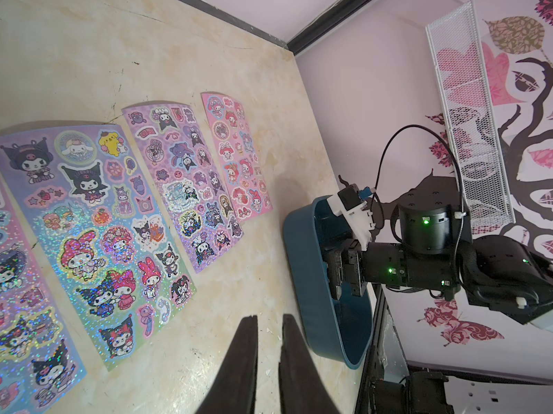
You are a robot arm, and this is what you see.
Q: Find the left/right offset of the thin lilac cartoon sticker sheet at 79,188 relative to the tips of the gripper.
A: 14.1 centimeters left, more or less.
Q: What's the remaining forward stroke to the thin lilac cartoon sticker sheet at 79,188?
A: I'd say 9.9 centimeters.
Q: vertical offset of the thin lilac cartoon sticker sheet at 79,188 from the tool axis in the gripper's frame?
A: Estimate: 1.4 centimeters up.
